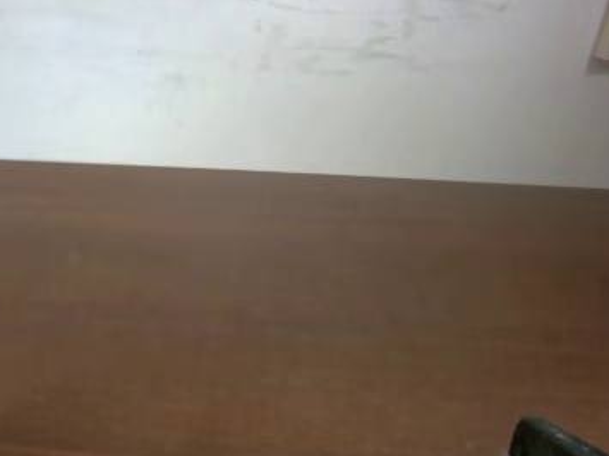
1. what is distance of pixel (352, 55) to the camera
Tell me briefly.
Depth: 0.575 m.
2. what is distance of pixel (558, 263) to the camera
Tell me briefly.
Depth: 0.508 m.
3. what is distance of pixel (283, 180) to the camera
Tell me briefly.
Depth: 0.610 m.
